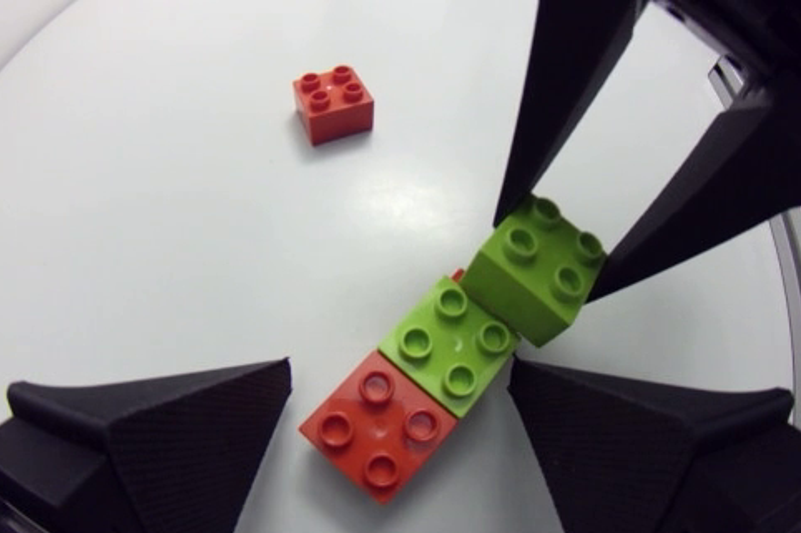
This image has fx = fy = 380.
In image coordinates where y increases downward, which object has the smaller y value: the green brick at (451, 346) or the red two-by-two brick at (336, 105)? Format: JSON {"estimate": "the red two-by-two brick"}
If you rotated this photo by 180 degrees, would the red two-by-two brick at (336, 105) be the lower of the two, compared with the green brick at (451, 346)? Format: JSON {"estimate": "yes"}
